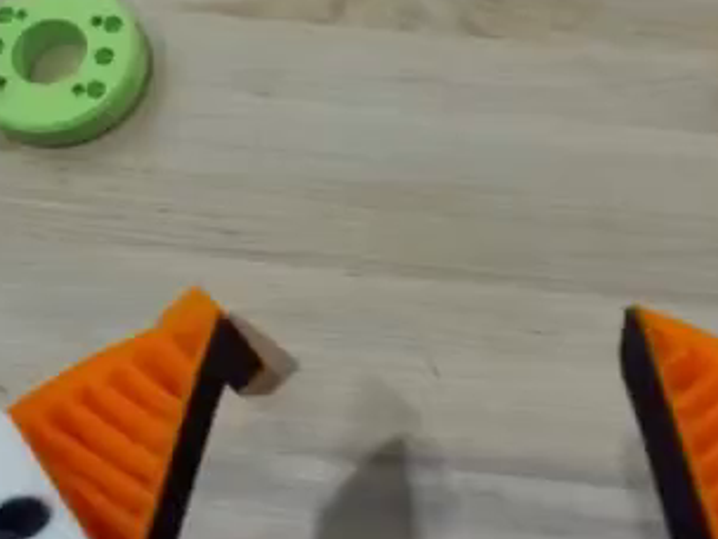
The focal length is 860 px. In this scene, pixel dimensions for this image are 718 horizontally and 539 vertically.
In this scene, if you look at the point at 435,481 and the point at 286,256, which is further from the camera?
the point at 286,256

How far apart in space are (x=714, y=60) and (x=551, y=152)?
0.10 metres

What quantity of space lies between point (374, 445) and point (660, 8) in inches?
10.80

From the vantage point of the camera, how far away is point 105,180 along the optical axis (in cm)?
44.4

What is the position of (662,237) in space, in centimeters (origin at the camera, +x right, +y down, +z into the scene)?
(14.8, -1.6, 41.2)

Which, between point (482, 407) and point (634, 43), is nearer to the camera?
point (482, 407)

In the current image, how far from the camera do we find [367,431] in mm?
394

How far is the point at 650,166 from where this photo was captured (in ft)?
1.39

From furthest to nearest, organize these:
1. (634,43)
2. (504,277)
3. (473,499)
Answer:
(634,43) → (504,277) → (473,499)

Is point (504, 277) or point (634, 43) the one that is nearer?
point (504, 277)

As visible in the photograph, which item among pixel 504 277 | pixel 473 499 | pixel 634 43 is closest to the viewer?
pixel 473 499

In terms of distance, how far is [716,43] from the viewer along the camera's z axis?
44.3cm

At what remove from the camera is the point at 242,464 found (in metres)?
0.39

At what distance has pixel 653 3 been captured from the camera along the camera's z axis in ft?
1.49

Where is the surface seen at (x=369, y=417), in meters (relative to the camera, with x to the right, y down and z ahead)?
(0.005, 0.068, 0.396)

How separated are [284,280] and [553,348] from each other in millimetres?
132

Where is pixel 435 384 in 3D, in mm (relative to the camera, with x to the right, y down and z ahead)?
(36, 53, 399)

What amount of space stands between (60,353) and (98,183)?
0.289 feet

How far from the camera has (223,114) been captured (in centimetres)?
45.1

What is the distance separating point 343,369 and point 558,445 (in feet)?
0.34

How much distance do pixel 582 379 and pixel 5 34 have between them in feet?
1.10

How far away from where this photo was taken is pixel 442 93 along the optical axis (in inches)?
17.57

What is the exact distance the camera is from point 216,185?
1.439 feet
